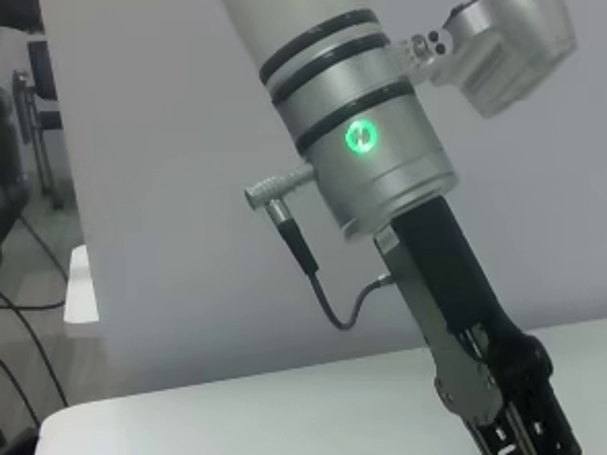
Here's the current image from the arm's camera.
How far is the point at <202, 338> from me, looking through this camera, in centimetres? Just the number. 86.6
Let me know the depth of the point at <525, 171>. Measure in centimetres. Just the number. 85.4
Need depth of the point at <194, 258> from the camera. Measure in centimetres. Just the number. 85.2
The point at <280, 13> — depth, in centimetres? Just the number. 52.8
